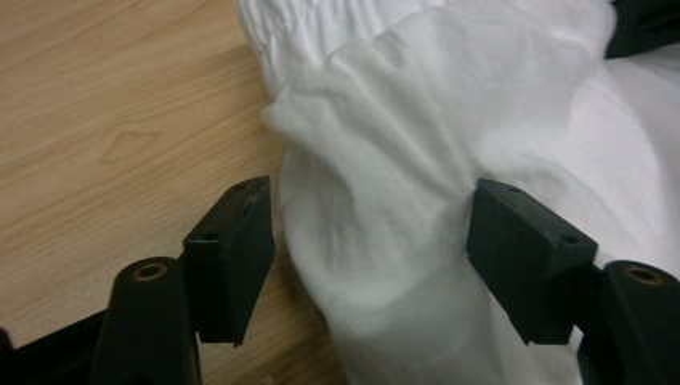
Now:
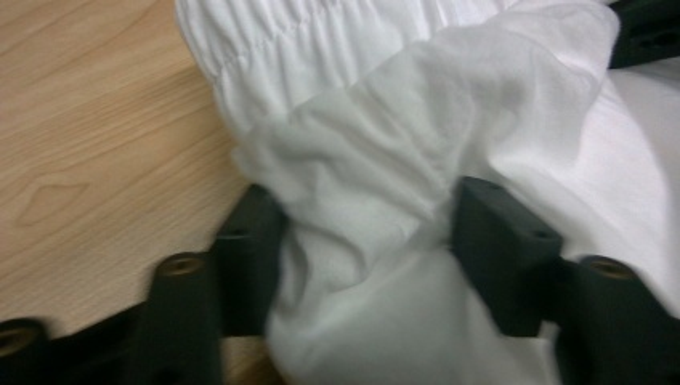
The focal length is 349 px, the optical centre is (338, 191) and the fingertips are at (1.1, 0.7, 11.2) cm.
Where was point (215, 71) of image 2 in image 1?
[265, 39]
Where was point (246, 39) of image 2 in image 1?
[292, 7]
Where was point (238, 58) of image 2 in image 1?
[284, 24]
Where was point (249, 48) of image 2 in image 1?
[294, 15]
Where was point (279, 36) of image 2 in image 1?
[319, 5]
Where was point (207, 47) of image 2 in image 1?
[260, 19]
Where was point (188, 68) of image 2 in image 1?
[246, 44]
